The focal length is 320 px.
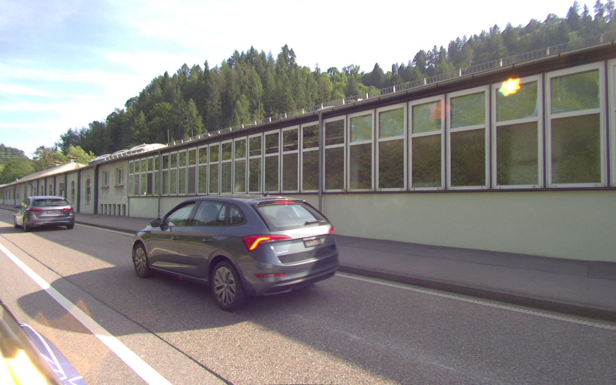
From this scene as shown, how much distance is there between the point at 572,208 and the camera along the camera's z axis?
21.2ft

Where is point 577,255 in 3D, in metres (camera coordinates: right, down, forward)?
(5.49, 1.26, 6.42)

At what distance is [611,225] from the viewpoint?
240 inches

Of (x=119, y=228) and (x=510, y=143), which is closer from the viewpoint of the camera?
(x=510, y=143)

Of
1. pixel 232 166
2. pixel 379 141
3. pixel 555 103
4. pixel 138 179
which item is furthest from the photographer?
pixel 138 179

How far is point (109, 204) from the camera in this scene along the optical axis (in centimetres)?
2499

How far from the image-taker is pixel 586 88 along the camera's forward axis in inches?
250

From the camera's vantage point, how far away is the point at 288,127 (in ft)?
38.8

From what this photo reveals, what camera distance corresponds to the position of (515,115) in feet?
23.4

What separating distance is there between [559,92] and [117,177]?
26.0 meters

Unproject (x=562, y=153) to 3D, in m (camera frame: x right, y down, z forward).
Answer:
(5.33, -0.75, 6.57)

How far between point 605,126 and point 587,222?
1825 mm

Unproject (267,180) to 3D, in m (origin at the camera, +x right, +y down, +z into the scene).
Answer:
(-1.45, -0.41, 12.85)

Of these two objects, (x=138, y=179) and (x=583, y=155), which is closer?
(x=583, y=155)

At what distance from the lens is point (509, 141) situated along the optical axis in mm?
7878

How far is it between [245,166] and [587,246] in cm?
1091

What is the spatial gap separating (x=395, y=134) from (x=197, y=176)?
34.6ft

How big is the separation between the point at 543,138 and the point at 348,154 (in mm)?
4924

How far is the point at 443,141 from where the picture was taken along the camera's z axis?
319 inches

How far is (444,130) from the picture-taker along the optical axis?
8.10m

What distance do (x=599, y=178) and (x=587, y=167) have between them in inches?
10.8

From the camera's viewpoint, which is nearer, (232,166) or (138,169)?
(232,166)

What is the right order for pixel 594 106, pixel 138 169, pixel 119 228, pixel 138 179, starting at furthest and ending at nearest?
pixel 138 169 > pixel 138 179 > pixel 119 228 > pixel 594 106
